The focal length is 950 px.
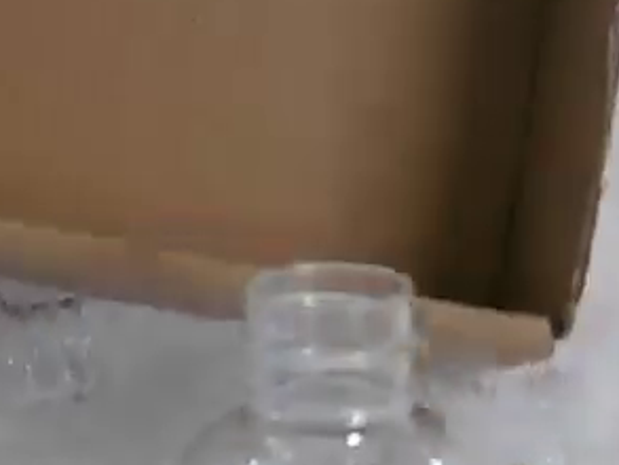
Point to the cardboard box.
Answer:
(178, 45)

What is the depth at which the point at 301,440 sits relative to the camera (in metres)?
0.108

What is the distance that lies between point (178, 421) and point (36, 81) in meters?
0.078

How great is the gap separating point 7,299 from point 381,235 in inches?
3.12

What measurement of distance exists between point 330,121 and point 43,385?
0.081m

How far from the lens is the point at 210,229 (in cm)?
19.8

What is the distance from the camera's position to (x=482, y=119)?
0.200 metres

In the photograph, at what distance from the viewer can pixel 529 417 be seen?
0.189 meters

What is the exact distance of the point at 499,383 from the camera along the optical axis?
19.0 cm

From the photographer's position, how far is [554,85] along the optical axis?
7.31 inches

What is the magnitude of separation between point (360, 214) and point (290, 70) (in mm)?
34

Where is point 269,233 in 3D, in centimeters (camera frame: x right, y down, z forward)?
(-0.8, 0.0, 19.7)

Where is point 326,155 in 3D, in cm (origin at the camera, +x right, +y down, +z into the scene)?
(0.3, -1.6, 20.0)

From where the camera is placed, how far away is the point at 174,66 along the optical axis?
0.672 feet

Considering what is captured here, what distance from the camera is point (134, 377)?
0.195 metres
